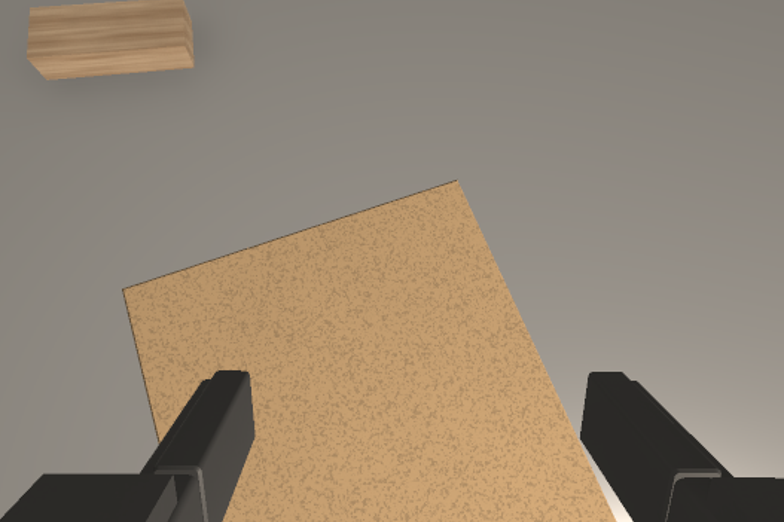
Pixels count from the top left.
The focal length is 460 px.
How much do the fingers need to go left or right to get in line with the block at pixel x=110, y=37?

16.2 centimetres left

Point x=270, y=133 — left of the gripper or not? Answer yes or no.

yes

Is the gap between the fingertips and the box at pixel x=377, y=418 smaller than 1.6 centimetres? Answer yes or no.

no

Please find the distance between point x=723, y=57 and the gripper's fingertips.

34.7 centimetres

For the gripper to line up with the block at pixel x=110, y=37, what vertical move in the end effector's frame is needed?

11.5 centimetres up

